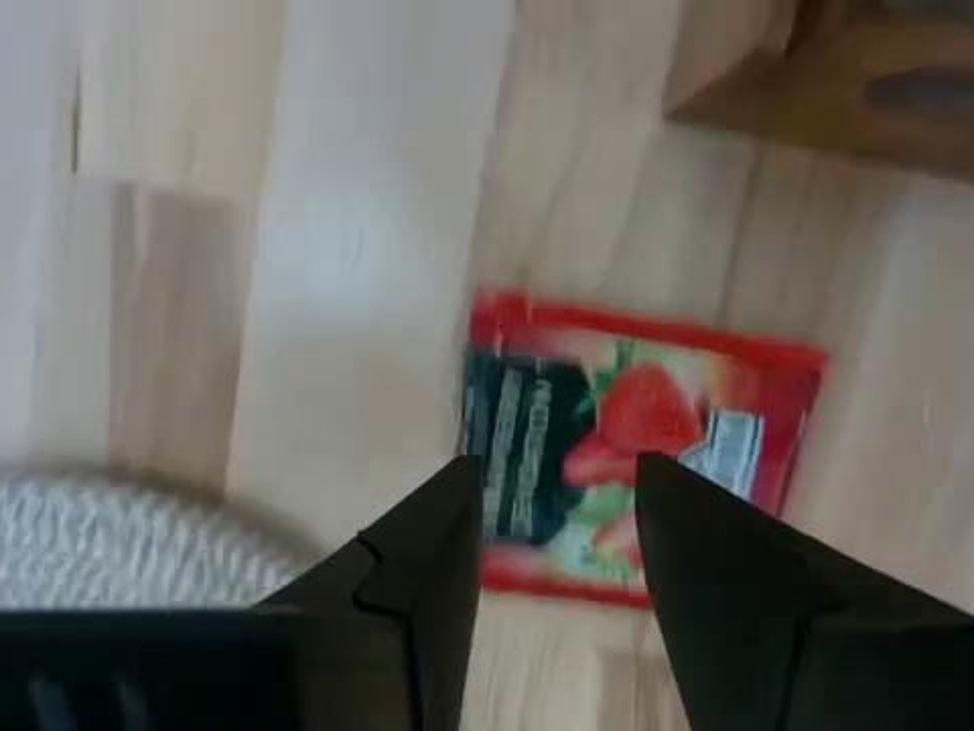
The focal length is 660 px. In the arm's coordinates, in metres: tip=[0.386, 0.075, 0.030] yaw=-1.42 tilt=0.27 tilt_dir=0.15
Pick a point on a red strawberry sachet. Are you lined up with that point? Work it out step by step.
Red strawberry sachet: at (595, 386)
Going straight down, the gripper lands at: (551, 451)
Gap right in the picture ≈ 0.009 m
Gap up in the picture ≈ 0.014 m
Picture right, in the arm's axes = (cos(yaw), sin(yaw)) = (cos(-1.42), sin(-1.42)) = (0.150, -0.989)
Picture up, in the arm's axes = (-sin(yaw), cos(yaw)) = (0.989, 0.150)
Move = gap right × picture right + gap up × picture up = 0.009 × (0.150, -0.989) + 0.014 × (0.989, 0.150) = (0.015, -0.007) m
Goal = tip + move = (0.386, 0.075) + (0.015, -0.007) = (0.401, 0.068) m
Length of the move = √(0.015² + (-0.007)²) = 0.017 m
Lined up (within 0.02 m)? 0.017 < 0.02, so yes
